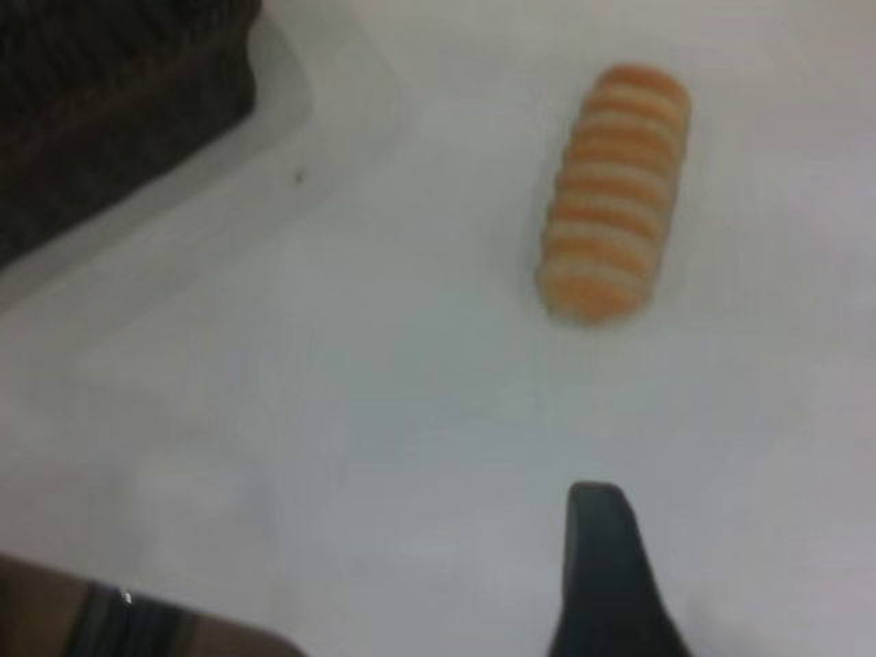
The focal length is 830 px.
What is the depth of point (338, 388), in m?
0.458
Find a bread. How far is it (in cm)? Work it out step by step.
Location: (604, 240)
Edge pixels: (583, 320), (647, 67)
Apparent size = sqrt((647 - 583)^2 + (320 - 67)^2) = 261 px
Physical size ≈ 14.4 cm
Distance from the camera = focal length * physical size / apparent size = 830 * 14.4 / 261 = 45.8 cm
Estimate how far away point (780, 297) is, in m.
0.450
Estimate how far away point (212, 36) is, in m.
0.418
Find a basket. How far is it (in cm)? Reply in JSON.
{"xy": [117, 88], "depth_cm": 40.2}
